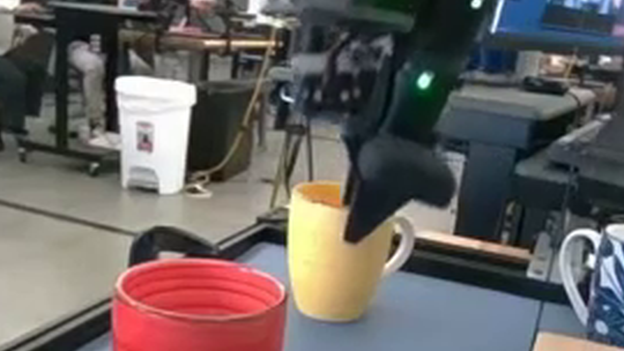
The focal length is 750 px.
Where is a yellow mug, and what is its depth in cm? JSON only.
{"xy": [336, 269], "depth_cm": 59.8}
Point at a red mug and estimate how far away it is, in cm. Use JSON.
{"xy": [167, 342], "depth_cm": 35.4}
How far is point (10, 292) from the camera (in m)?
2.452
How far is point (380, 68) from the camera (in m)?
0.495
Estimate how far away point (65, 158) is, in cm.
422.9
